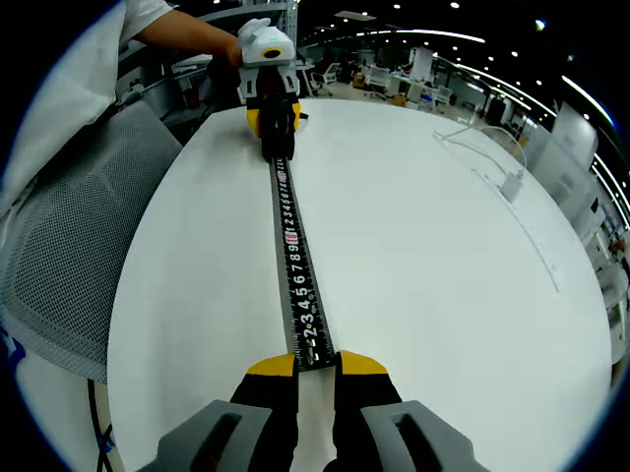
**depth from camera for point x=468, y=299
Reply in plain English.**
The depth of point x=468, y=299 is 0.147 m.

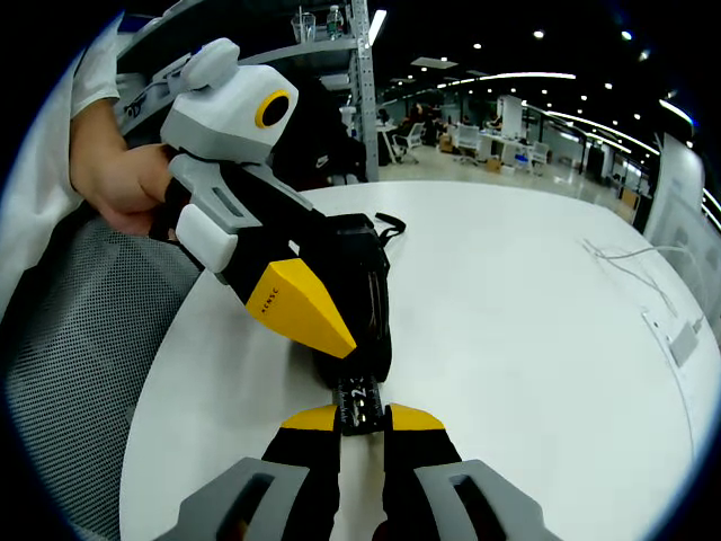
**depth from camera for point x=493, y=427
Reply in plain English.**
The depth of point x=493, y=427 is 0.112 m.

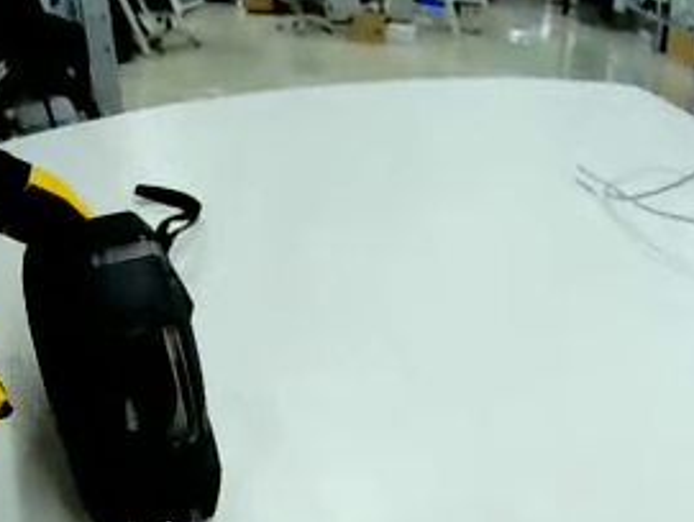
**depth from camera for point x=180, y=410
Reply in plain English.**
The depth of point x=180, y=410 is 0.146 m.

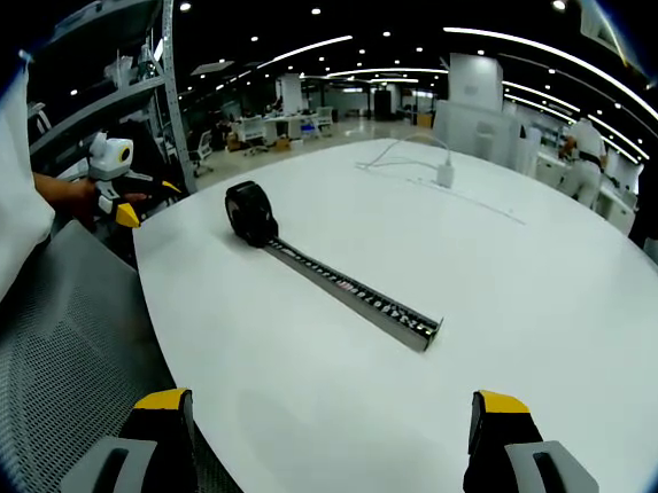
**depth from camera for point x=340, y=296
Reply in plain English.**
The depth of point x=340, y=296 is 0.232 m.

